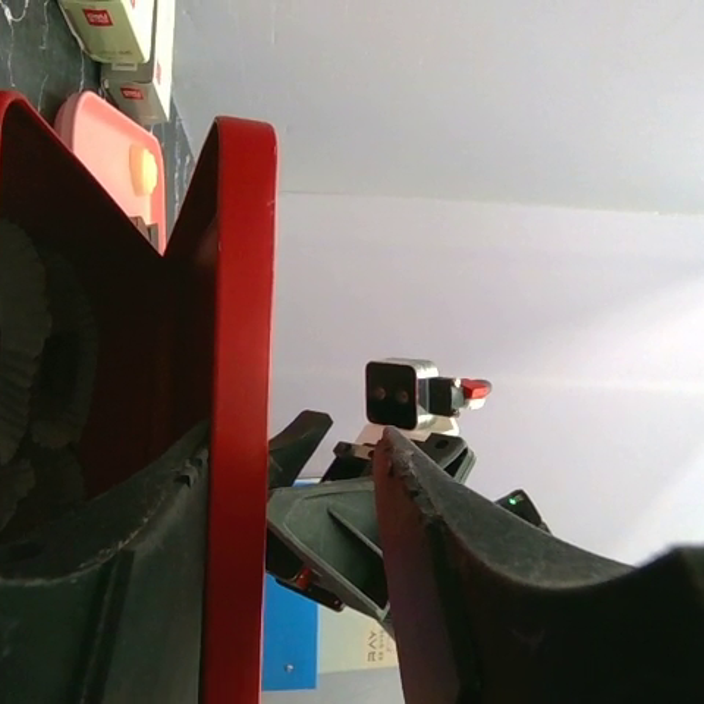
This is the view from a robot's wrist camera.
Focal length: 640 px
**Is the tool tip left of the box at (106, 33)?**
No.

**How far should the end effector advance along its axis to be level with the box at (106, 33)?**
Roughly 264 millimeters.

